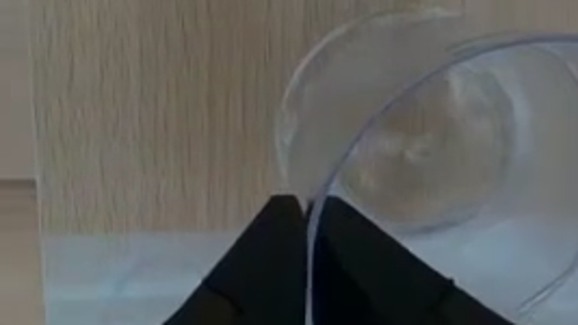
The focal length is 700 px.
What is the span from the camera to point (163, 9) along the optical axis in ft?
0.574

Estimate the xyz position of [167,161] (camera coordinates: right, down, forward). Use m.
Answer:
(-0.032, 0.000, 0.185)

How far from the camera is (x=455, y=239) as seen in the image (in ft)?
0.651

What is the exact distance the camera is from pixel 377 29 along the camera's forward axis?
7.29 inches

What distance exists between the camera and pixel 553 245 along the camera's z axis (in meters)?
0.203

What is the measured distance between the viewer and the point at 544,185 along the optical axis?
0.200 meters

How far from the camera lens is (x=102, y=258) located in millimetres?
189

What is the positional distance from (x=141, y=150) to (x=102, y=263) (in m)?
0.033

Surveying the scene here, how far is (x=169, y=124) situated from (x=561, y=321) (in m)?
0.123

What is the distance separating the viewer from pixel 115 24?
0.174 metres

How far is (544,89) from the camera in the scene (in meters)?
0.194

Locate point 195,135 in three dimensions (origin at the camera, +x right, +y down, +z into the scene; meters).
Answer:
(-0.025, -0.007, 0.184)

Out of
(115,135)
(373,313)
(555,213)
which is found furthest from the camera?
(555,213)

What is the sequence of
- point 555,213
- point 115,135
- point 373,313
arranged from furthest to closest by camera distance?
point 555,213 > point 115,135 > point 373,313

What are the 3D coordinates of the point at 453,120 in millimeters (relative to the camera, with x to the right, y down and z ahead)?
(44, -12, 193)

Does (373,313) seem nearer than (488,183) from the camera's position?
Yes

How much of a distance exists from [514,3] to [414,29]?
27mm

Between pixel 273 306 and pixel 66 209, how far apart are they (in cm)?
12.8

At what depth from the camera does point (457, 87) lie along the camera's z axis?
0.627ft

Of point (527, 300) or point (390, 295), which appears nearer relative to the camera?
point (390, 295)

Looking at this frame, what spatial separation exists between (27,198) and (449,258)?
0.215 metres

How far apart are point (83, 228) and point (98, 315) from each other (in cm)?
2.5

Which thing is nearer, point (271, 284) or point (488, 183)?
point (271, 284)
